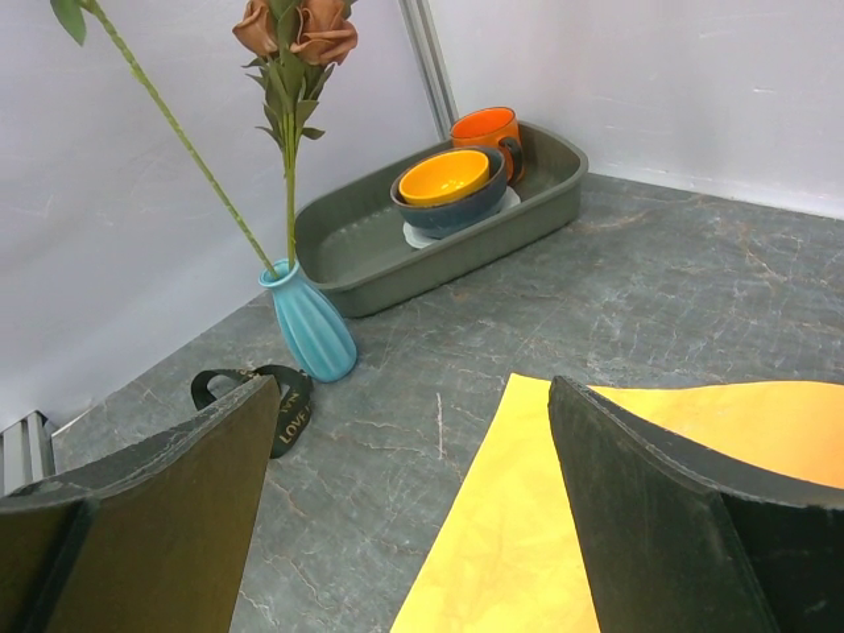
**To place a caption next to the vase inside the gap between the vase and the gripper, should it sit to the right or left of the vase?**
right

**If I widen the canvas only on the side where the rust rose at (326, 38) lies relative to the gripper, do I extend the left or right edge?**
left

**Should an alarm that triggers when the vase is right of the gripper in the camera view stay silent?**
yes

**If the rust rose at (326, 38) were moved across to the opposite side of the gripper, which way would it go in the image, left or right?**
right

